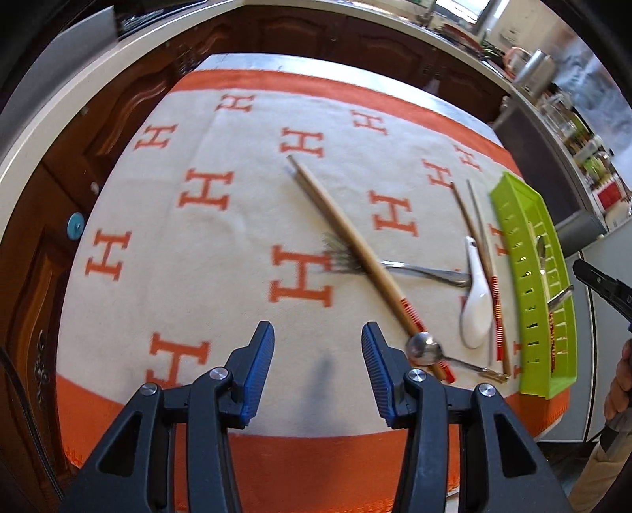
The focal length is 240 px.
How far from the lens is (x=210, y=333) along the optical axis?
0.507 feet

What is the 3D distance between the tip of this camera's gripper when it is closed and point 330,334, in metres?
0.044

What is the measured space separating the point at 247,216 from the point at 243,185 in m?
0.034

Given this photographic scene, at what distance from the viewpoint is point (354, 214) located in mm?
212

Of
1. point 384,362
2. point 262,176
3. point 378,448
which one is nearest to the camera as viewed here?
point 384,362

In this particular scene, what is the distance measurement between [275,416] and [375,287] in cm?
12.4

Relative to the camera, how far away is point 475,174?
29.0 centimetres

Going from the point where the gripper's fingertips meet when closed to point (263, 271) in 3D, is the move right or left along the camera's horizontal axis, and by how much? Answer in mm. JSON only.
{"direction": "left", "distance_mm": 38}

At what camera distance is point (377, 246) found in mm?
204

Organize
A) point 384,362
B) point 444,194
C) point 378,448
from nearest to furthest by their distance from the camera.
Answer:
1. point 384,362
2. point 378,448
3. point 444,194

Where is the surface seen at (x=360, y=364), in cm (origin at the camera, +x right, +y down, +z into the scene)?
(3.3, 7.1, 16.6)

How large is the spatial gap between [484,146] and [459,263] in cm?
31.7

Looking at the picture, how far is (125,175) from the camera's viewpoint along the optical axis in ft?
0.603

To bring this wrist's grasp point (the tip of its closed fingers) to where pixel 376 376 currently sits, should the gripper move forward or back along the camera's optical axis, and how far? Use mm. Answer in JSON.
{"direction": "back", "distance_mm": 39}

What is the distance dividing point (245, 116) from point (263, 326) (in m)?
0.249

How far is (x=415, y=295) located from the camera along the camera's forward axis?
19.5cm

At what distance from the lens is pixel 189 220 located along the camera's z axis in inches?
7.11

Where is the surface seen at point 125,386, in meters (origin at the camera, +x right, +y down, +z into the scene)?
(-0.142, 0.089, 0.124)

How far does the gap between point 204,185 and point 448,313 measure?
251 mm

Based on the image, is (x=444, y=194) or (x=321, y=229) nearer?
(x=321, y=229)

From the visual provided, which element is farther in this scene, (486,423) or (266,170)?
(266,170)

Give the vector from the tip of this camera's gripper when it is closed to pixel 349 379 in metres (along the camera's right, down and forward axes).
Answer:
(0.026, 0.046, 0.031)

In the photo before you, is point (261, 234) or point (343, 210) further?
point (343, 210)

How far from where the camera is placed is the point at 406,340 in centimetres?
17.9

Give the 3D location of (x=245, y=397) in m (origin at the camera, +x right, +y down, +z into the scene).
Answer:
(-0.023, 0.044, 0.072)

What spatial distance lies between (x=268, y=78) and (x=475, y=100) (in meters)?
0.949

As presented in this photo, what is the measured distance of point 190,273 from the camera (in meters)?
0.166
